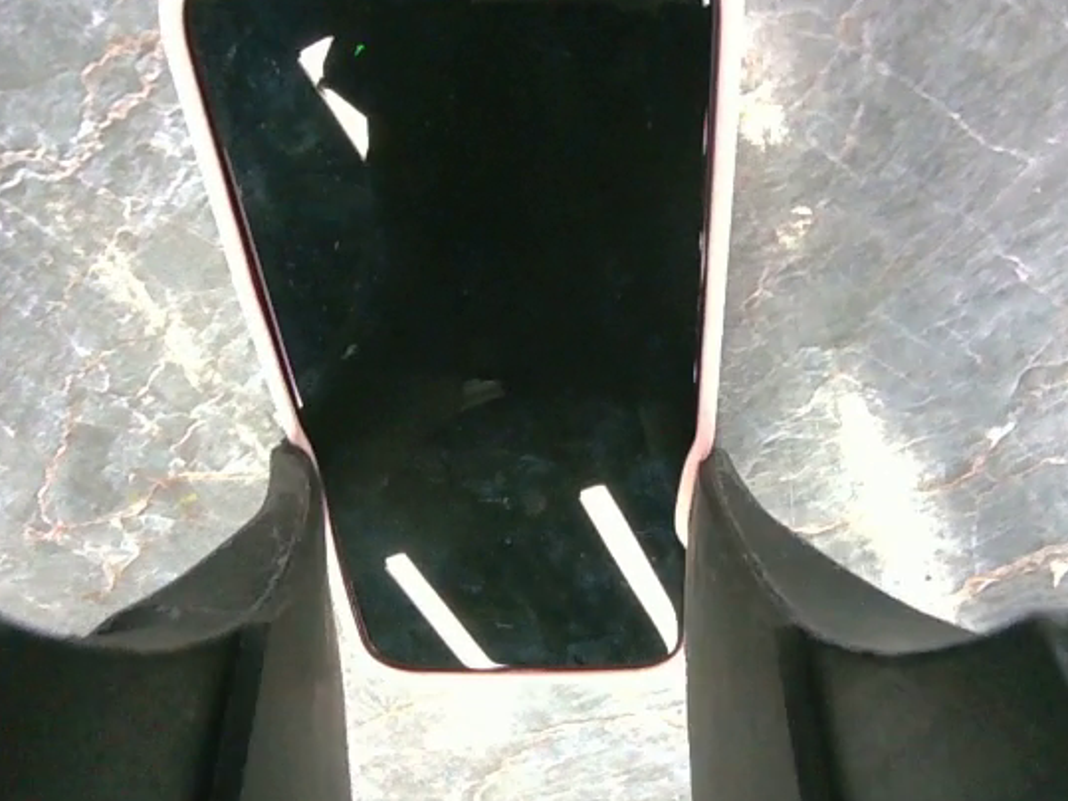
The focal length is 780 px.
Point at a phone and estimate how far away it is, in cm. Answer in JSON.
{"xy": [458, 102], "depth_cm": 10.8}
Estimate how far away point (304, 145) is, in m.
0.111
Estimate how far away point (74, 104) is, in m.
0.115
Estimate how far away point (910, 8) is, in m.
0.109
